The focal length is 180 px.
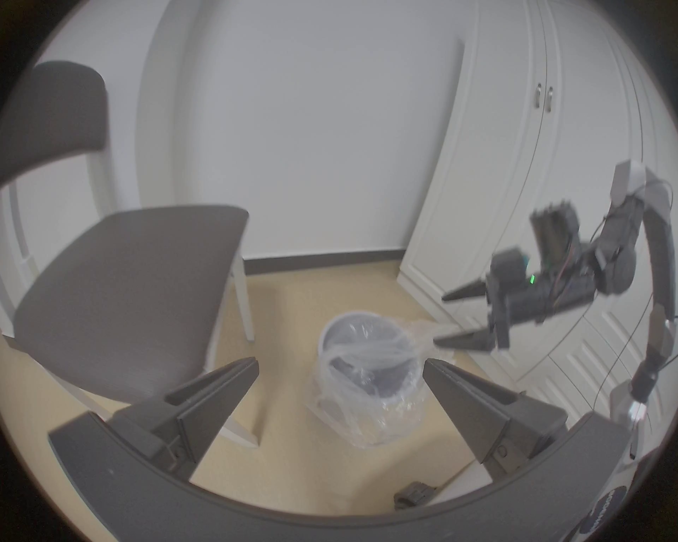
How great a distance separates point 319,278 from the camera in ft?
3.098

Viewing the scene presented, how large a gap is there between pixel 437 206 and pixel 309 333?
0.781 meters

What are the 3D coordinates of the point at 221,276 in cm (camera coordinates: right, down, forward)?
(-12.7, 0.5, 17.7)

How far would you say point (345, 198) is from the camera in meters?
0.848

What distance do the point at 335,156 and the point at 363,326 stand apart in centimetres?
68.9

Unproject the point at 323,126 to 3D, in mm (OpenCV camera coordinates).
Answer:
(-60, -582, 608)

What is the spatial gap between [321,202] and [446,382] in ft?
2.742

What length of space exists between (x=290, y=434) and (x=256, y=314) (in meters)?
0.447

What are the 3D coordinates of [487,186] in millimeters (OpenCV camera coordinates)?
(565, -322, 532)

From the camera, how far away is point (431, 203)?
0.773 meters

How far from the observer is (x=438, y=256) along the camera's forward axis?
780mm

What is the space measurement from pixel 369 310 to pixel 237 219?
26.43 inches

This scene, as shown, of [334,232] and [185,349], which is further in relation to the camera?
[334,232]

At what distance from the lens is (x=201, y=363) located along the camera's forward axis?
0.101 meters

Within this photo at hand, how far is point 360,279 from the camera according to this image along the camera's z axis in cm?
100.7

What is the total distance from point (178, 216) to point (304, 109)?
0.605 meters

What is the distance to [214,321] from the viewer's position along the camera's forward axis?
13.5 cm

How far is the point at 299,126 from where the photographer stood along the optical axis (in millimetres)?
575

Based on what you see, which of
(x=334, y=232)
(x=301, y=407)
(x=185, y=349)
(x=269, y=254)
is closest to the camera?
(x=185, y=349)

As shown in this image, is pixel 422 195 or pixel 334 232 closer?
pixel 334 232

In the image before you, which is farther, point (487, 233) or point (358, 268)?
point (358, 268)

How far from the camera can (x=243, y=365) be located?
3.18 inches

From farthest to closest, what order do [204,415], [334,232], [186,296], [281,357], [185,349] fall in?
[334,232] → [281,357] → [186,296] → [185,349] → [204,415]
